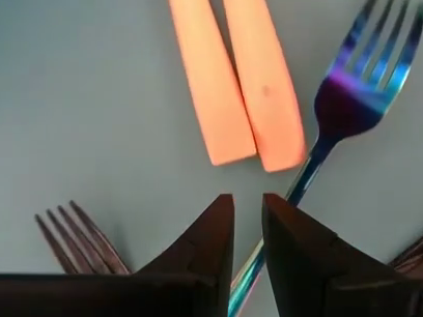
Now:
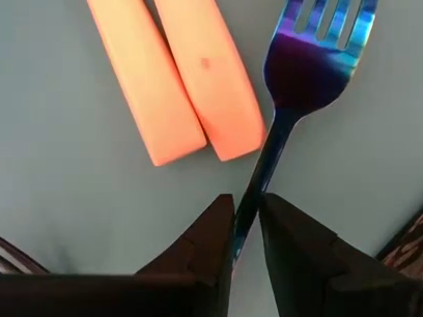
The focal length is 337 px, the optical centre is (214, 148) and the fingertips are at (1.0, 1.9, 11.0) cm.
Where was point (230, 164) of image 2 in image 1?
[272, 175]
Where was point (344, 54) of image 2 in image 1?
[382, 95]
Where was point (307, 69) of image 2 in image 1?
[349, 105]
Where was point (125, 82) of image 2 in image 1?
[195, 88]
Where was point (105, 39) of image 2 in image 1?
[182, 48]
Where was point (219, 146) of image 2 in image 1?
[266, 159]
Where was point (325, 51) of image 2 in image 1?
[366, 92]
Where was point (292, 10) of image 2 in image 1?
[343, 57]
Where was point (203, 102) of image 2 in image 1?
[259, 120]
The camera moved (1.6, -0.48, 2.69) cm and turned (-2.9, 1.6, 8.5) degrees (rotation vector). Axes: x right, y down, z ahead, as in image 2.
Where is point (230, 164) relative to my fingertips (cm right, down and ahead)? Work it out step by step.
Match in image 1: (272, 175)
Lens distortion: small
Corrected for the turn = (272, 175) rotated by (2.9, -1.6, -8.5) degrees = (264, 150)
Shift in x = 264 - 230 = 34 px
Pixels from centre = 264 - 214 = 50 px
Depth = (focal length * move right - pixels from centre * move ahead) / shift = (337 * 1.6 - 50 * 2.69) / 34 = (539.2 - 134.5) / 34 = 404.7 / 34 = 11.9 cm
Right of the camera = (x - centre x) * depth / focal length = (230 - 214) * 11.9 / 337 = 0.6 cm
Down from the camera = (y - centre y) * depth / focal length = (164 - 148) * 11.9 / 337 = 0.6 cm
Offset = (right, down, depth) - fingertips = (0.6, 0.6, 11.9) - (1.0, 1.9, 11.0) = (-0.4, -1.3, 0.9) cm
If I closed now, would that point be between the fingertips? maybe
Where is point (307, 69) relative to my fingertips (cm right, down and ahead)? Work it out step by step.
Match in image 1: (349, 105)
Lens distortion: small
Corrected for the turn = (349, 105) rotated by (2.9, -1.6, -8.5) degrees = (330, 69)
Shift in x = 330 - 307 = 23 px
Pixels from centre = 330 - 214 = 116 px
Depth = (focal length * move right - pixels from centre * move ahead) / shift = (337 * 1.6 - 116 * 2.69) / 23 = (539.2 - 312.04) / 23 = 227.16 / 23 = 9.9 cm
Right of the camera = (x - centre x) * depth / focal length = (307 - 214) * 9.9 / 337 = 2.7 cm
Down from the camera = (y - centre y) * depth / focal length = (69 - 148) * 9.9 / 337 = -2.3 cm
Offset = (right, down, depth) - fingertips = (2.7, -2.3, 9.9) - (1.0, 1.9, 11.0) = (1.7, -4.2, -1.1) cm
If I closed now, would that point be between the fingertips? no
